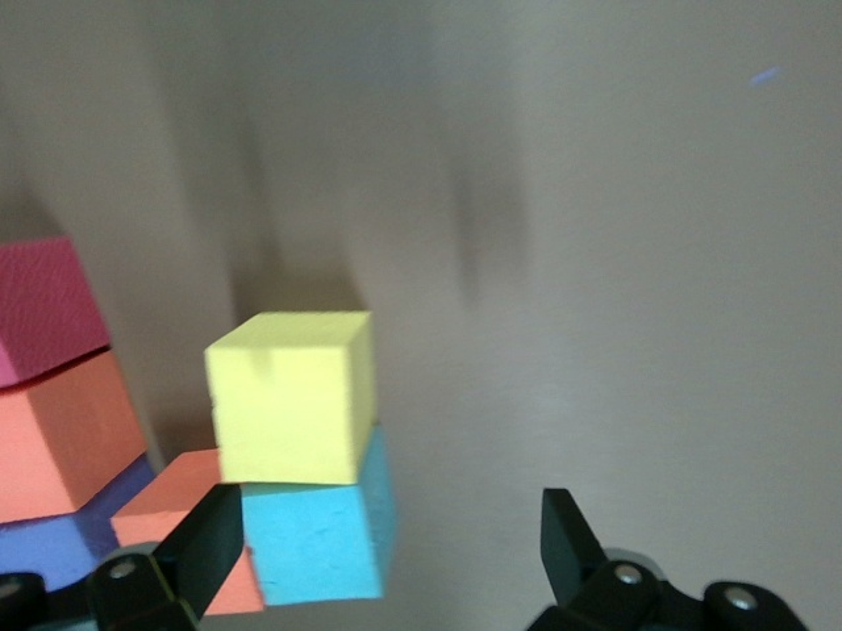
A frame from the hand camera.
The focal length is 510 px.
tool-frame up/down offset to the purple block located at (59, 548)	Down: 0.053 m.
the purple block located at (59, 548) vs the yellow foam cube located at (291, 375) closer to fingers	The yellow foam cube.
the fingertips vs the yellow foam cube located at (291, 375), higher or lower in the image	Lower.
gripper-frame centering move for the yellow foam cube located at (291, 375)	Left: 0.044 m, up: 0.036 m.
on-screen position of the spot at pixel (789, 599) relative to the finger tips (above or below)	Below.
